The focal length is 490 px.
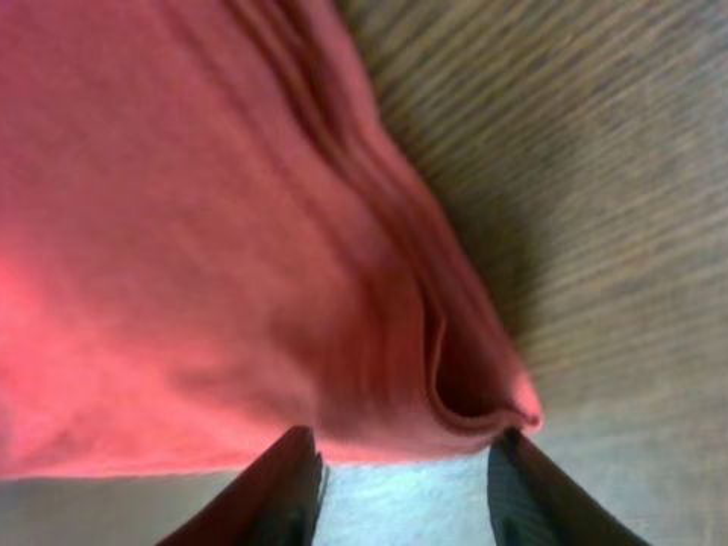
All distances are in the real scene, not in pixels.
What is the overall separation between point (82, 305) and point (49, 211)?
0.082 ft

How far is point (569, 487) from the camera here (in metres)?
0.066

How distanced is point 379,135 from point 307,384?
5.7cm

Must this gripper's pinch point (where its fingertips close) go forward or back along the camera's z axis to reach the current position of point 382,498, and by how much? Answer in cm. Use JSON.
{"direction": "forward", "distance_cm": 4.0}

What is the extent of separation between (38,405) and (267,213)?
0.129 meters

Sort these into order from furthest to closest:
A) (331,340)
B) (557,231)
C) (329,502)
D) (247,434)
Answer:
(329,502) > (247,434) > (331,340) > (557,231)

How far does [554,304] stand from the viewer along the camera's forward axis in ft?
0.253

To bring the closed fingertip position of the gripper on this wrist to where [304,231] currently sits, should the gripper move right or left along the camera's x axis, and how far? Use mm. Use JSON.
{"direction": "left", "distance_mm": 18}

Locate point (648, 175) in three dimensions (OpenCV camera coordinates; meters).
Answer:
(0.037, -0.013, 0.061)

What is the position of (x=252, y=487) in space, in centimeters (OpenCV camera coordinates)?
(-1.5, 2.9, 6.9)

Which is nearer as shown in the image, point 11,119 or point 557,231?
point 557,231

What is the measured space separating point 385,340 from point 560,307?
0.031 m

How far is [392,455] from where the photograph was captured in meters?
0.102

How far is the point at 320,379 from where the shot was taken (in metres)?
0.103

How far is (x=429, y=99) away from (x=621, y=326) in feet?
0.150

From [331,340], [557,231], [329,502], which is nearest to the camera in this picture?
[557,231]

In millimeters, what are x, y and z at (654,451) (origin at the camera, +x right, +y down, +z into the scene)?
(53, 32, 85)

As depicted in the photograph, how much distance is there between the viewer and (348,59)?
69 millimetres

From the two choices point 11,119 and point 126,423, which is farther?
point 126,423

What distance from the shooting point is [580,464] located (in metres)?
0.095

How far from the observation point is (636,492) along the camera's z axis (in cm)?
9.2

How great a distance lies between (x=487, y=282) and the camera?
0.080 meters

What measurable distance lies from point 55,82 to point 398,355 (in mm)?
79

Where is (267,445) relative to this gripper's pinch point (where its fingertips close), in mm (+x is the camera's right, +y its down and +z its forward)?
(-32, 9, 33)

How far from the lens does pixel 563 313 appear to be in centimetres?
7.7

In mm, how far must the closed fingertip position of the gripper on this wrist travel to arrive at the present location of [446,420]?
12

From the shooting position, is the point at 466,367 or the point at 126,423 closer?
the point at 466,367
